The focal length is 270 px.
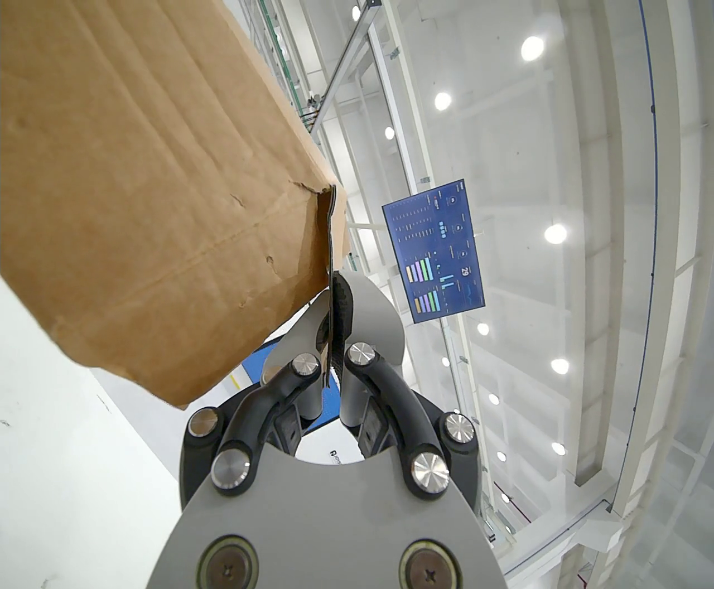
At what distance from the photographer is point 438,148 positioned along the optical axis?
3.675 metres

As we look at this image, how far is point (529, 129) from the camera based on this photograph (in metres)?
2.729

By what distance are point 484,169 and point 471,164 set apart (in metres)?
0.210

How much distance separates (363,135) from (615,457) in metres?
6.352

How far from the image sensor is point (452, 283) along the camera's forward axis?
98.02 inches

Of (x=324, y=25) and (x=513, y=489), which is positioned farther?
(x=513, y=489)

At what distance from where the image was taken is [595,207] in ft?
8.502

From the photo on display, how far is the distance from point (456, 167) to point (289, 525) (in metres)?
4.480

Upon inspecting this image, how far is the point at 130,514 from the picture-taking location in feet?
1.105

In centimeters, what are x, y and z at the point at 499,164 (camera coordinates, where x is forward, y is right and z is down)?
(322.7, 202.8, -155.4)

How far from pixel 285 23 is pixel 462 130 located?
2.995 metres

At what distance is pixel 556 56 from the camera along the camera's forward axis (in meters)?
2.172

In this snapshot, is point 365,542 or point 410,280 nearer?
point 365,542

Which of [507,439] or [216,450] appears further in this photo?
[507,439]

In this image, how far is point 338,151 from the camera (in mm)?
4637

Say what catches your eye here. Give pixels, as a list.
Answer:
- cardboard (152, 184)

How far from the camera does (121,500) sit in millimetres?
333

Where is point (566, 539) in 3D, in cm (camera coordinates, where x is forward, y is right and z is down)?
(372.7, 369.4, 405.2)
